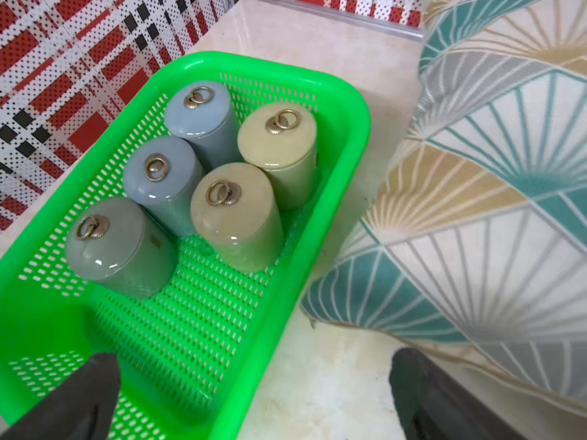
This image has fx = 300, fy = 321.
Question: Nearer to camera: the spot at pixel (29, 378), or the spot at pixel (83, 328)?
(A) the spot at pixel (83, 328)
(B) the spot at pixel (29, 378)
Answer: (B) the spot at pixel (29, 378)

Question: Nearer to camera: the spot at pixel (12, 17), or the spot at pixel (19, 170)?
(A) the spot at pixel (12, 17)
(B) the spot at pixel (19, 170)
Answer: (A) the spot at pixel (12, 17)

Question: Nearer to camera: the spot at pixel (549, 378), or the spot at pixel (115, 84)?
(A) the spot at pixel (549, 378)
(B) the spot at pixel (115, 84)
Answer: (A) the spot at pixel (549, 378)

Question: Could you estimate how far the spot at pixel (334, 194) is from the camera?
(A) 44 centimeters
(B) 76 centimeters
(C) 25 centimeters
Answer: (C) 25 centimeters

Question: how far is the spot at pixel (29, 378) from the spot at pixel (549, 378) in real life
(A) 36 centimeters
(B) 76 centimeters
Answer: (A) 36 centimeters

Question: Estimate how far the spot at pixel (83, 328) lies from the spot at pixel (19, 170) in the physical scene.
(A) 9 centimeters
(B) 53 centimeters
(C) 29 centimeters
(D) 16 centimeters
Answer: (C) 29 centimeters

